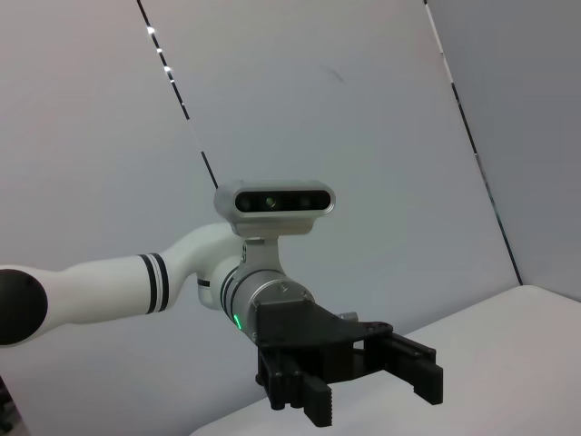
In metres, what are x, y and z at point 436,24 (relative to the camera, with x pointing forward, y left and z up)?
(0.828, -0.208, 0.292)

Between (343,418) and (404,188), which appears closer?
(343,418)

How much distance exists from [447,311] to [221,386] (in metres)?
0.380

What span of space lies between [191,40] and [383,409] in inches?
21.88

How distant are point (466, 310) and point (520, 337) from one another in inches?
5.89

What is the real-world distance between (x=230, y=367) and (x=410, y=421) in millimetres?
308

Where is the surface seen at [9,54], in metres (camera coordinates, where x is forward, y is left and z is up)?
(0.727, 0.377, 0.217)

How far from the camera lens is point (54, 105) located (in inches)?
29.30

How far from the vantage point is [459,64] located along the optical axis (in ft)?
2.664

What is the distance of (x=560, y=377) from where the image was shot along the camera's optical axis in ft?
2.034

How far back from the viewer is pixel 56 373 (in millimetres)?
792

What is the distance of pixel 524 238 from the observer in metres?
0.848

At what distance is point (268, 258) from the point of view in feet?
1.599

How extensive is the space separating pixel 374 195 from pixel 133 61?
400 millimetres

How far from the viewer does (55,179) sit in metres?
0.754

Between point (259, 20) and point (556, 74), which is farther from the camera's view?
point (259, 20)

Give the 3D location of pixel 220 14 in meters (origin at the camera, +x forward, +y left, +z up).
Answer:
(0.776, 0.107, 0.288)

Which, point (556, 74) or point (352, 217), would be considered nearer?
point (556, 74)

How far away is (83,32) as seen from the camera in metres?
0.743

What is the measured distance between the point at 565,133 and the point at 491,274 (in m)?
0.306

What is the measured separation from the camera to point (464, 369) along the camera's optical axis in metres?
0.713
